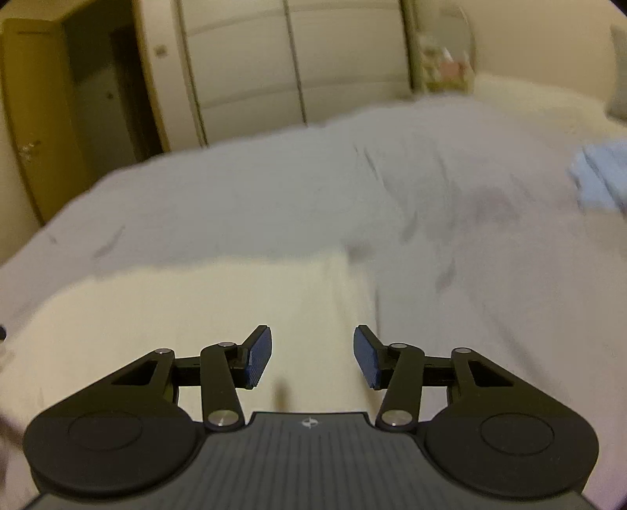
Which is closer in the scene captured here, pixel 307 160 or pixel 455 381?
pixel 455 381

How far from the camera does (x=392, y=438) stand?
0.05 m

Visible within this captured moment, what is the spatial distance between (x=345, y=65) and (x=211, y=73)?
1.00 meters

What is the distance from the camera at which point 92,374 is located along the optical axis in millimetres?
224

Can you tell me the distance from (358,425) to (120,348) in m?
0.30

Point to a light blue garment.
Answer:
(602, 174)

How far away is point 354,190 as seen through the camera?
514 millimetres

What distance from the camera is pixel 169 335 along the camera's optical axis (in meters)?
0.27

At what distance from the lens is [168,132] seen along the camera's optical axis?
5.917ft

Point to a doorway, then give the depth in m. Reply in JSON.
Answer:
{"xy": [102, 90], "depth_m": 2.125}

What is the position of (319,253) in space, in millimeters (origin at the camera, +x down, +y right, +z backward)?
(-22, 1, -358)

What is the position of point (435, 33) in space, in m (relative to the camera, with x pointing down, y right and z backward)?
(-1.747, 0.860, -1.488)

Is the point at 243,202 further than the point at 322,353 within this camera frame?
Yes

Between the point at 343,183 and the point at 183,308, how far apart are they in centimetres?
38.1

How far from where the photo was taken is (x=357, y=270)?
0.32 m

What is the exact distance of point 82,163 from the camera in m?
1.53

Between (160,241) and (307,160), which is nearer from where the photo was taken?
(160,241)

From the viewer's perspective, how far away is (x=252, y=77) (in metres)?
1.74

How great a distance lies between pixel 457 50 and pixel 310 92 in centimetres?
113.6
